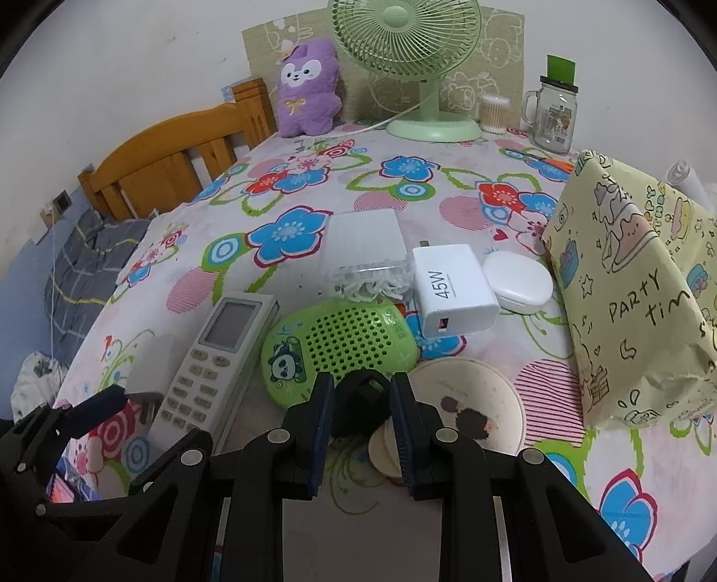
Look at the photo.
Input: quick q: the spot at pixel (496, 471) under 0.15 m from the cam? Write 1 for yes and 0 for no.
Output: 1
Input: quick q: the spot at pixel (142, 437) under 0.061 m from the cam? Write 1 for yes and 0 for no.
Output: 0
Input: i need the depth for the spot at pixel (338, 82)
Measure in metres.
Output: 0.495
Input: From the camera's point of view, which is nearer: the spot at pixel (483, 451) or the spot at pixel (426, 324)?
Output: spot at pixel (483, 451)
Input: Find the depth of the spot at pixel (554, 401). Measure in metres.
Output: 0.125
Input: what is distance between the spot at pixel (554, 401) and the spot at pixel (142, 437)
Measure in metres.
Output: 0.263
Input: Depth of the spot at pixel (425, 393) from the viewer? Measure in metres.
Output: 0.134
